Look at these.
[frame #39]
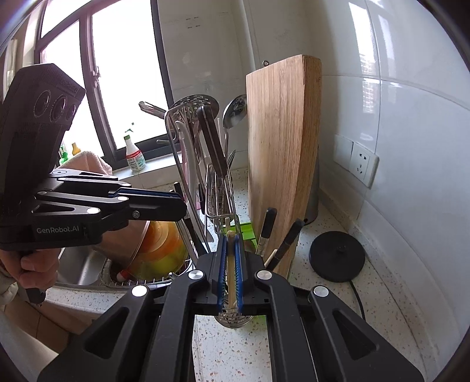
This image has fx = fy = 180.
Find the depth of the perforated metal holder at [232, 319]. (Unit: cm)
22.6 centimeters

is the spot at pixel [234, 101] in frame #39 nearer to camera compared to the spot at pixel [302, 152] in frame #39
No

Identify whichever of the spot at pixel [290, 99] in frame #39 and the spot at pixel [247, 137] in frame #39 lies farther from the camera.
The spot at pixel [247, 137] in frame #39

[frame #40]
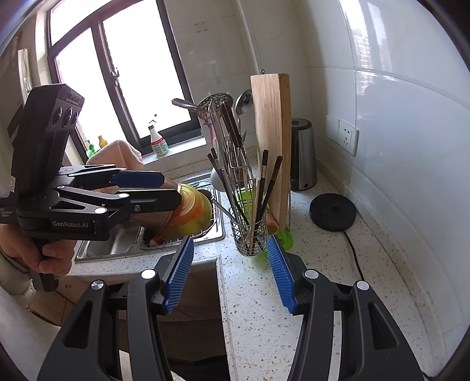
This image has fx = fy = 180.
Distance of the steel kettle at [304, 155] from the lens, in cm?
56.1 centimeters

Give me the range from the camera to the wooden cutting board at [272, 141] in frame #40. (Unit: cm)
34.3 centimeters

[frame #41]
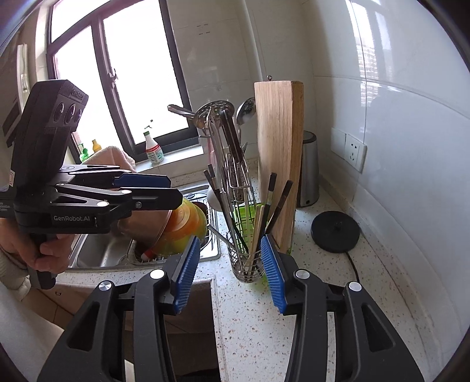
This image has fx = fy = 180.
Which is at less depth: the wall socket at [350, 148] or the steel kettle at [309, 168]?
The wall socket

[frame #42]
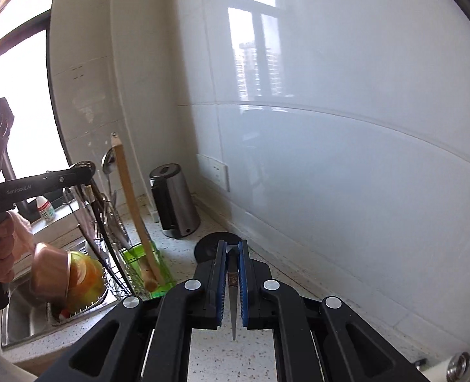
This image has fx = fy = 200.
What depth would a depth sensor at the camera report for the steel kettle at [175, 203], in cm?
63.5 centimeters

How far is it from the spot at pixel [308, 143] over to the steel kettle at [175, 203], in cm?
46.5 centimeters

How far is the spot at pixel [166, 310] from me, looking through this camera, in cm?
6.2 centimeters

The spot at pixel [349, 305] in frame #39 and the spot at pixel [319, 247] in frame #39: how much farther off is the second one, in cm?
13.7 centimeters

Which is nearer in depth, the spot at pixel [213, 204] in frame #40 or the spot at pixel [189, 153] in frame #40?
The spot at pixel [213, 204] in frame #40

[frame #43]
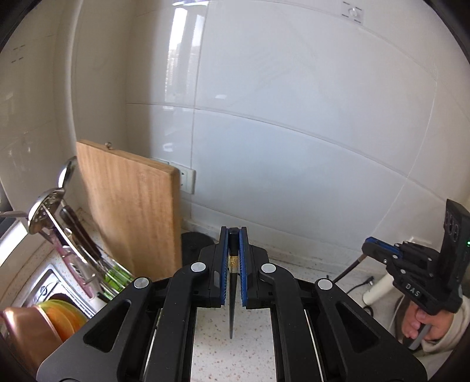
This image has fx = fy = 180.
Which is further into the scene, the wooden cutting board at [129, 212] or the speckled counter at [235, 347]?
The speckled counter

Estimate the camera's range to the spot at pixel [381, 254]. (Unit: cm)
15.2 centimeters

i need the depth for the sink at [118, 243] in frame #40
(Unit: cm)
88.4 centimeters

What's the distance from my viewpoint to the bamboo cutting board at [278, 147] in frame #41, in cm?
29.5 centimeters

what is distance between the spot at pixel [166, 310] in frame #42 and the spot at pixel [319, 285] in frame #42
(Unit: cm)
46.9 centimeters

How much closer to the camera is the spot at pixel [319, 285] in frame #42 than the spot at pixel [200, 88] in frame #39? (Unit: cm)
15.9 centimeters

